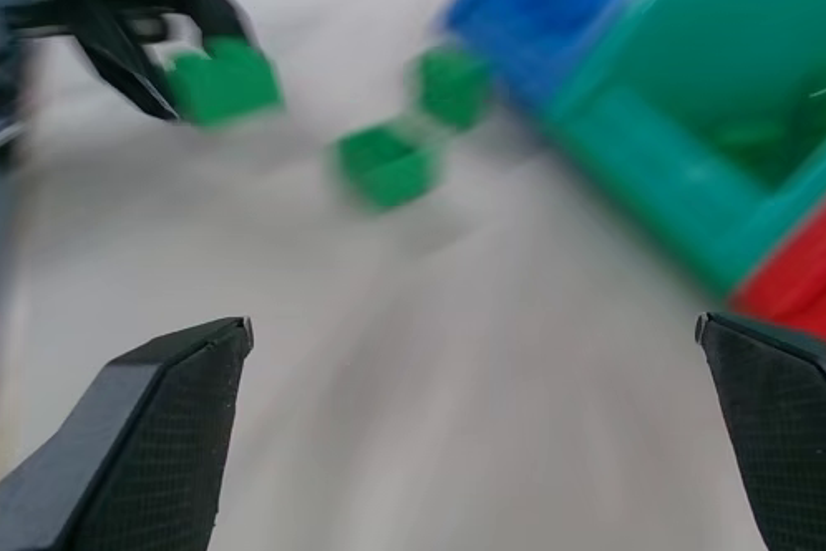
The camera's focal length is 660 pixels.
Someone behind the camera is looking at the green block seen at [221, 85]. Which way should they turn their head to see the green brick seen at [392, 168], left or right?
[A] right [B] left
Answer: A
If the arm slides the green block seen at [221, 85] to the right in the image, does that move it away from or toward the green brick seen at [392, 168]?
[A] toward [B] away from
Answer: A
Which is safer from a crop that removes the bottom part of the photo, the green brick seen at [392, 168] or the green block seen at [221, 85]?
[A] the green block [B] the green brick
Answer: A
